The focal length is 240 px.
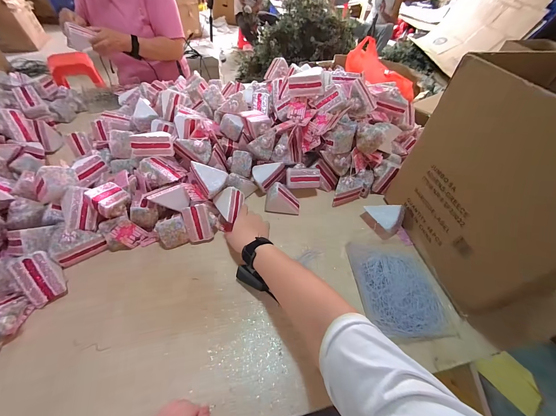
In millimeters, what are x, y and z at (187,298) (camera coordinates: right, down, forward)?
(-176, 176, 461)

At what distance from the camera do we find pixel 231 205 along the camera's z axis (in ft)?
1.788

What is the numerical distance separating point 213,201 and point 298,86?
364 mm

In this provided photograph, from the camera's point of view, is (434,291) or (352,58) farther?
(352,58)

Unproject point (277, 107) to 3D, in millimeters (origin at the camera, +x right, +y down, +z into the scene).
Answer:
(-1, -288, 676)

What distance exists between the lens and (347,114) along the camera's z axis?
0.634 meters

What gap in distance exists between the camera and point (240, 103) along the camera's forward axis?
27.08 inches

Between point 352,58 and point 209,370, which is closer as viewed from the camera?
point 209,370

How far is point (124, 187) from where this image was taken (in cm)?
52.6

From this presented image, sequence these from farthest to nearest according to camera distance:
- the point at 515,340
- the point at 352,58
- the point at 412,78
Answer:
1. the point at 412,78
2. the point at 352,58
3. the point at 515,340

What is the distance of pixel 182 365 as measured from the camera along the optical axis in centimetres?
38.9

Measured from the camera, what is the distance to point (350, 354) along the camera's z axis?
261 mm

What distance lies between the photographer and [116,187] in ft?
1.646

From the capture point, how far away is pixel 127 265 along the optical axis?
491 millimetres

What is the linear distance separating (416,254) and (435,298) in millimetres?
107

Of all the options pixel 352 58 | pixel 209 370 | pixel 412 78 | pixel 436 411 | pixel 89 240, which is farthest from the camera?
pixel 412 78

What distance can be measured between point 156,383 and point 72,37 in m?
1.057

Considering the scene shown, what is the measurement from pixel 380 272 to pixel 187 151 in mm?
537

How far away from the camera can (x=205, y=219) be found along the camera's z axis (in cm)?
51.1

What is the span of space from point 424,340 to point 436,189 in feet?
0.967

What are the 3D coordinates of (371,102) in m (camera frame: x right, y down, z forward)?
(0.246, -0.279, 0.621)

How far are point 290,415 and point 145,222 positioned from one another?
459mm
